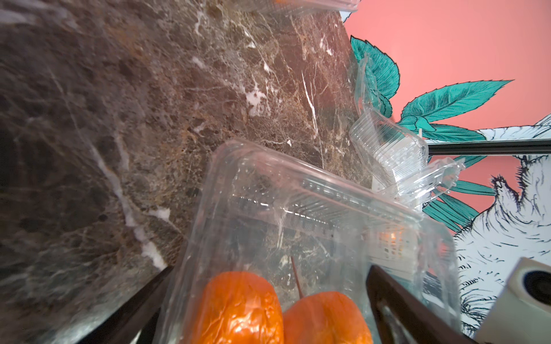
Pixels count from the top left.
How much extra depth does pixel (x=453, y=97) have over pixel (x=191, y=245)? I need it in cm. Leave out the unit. 37.3
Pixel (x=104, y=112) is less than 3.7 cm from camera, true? no
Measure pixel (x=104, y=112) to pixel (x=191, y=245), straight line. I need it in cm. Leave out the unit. 8.5
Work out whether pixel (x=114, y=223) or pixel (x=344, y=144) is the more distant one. pixel (x=344, y=144)
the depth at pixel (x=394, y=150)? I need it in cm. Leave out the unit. 29.7
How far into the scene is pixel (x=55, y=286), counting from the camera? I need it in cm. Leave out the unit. 8.0
